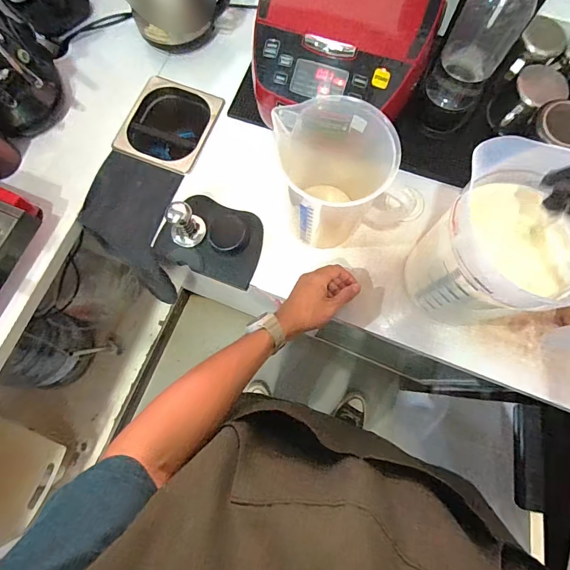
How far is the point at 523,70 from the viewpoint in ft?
2.093

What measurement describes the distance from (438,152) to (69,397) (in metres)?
1.379

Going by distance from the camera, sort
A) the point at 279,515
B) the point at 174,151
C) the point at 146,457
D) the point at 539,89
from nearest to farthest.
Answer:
1. the point at 279,515
2. the point at 146,457
3. the point at 539,89
4. the point at 174,151

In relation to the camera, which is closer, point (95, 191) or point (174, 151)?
point (95, 191)

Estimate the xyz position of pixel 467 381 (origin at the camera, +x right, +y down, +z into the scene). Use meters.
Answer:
(0.570, 0.298, 1.259)

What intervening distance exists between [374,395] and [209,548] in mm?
1271

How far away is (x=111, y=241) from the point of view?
70.0 centimetres

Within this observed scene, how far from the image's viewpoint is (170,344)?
1557 mm

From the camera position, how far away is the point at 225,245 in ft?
2.116

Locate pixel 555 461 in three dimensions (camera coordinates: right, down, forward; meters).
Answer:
(0.414, 0.267, 0.626)

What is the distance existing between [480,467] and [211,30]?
0.988 m

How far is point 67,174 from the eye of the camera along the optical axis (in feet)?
2.305

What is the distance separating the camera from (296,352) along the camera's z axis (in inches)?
59.63

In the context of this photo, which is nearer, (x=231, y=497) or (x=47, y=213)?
(x=231, y=497)

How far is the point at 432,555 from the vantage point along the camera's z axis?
0.313 metres

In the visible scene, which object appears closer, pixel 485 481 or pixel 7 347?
pixel 7 347

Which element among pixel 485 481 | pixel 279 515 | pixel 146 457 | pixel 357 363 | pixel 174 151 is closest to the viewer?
pixel 279 515

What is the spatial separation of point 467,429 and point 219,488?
678 mm

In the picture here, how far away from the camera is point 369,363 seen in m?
1.467

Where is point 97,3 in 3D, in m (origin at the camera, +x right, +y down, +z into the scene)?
(-0.402, -0.604, 0.795)

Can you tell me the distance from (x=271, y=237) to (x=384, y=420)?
1030 mm

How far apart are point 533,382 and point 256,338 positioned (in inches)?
17.18

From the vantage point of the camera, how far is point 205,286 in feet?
4.813
